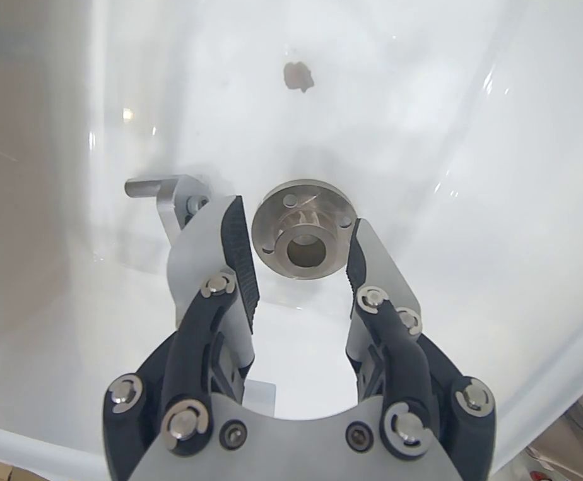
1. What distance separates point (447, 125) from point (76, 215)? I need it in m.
roughly 0.182 metres
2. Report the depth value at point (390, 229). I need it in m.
roughly 0.159 metres
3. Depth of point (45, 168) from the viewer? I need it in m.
roughly 0.123 metres
